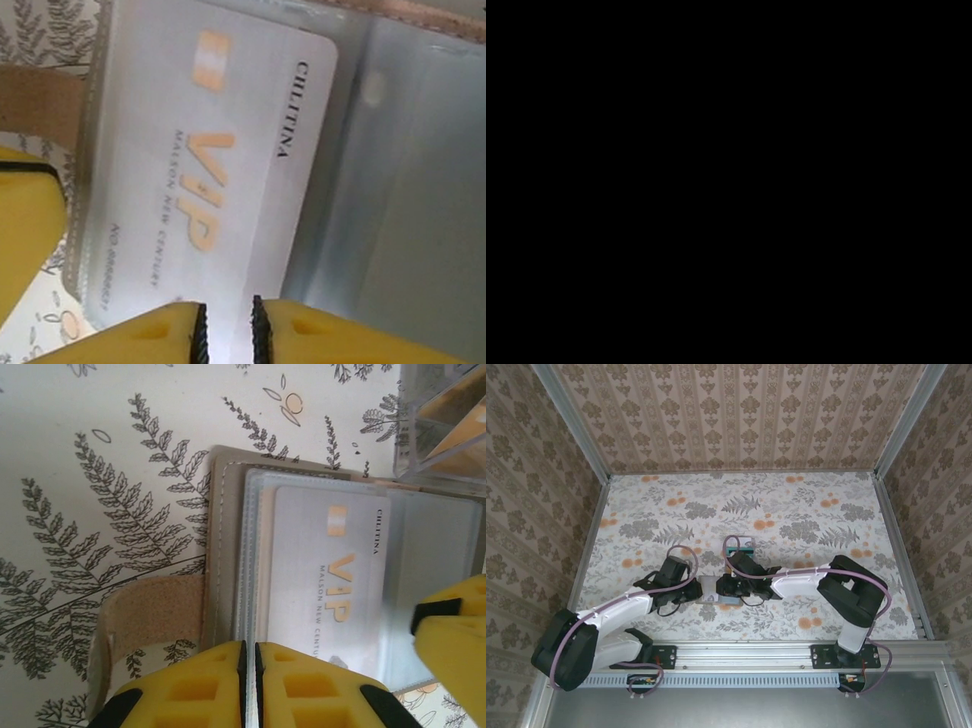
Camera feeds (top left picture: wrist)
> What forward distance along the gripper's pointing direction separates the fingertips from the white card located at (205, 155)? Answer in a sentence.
The forward distance from the fingertips along the approach axis to the white card located at (205, 155) is 3.2 cm.
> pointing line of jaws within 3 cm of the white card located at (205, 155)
yes
